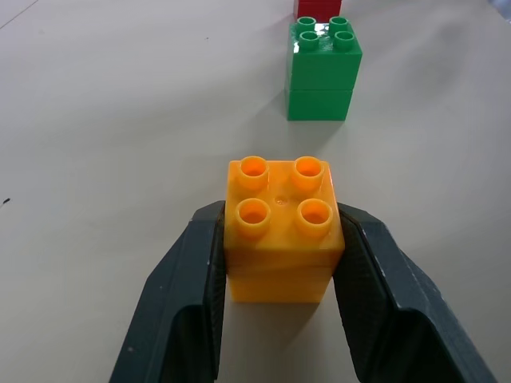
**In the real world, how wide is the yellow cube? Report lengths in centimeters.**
3.0 cm

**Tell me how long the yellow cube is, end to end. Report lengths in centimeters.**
4.5 cm

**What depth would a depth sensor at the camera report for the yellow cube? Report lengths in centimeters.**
7.9 cm

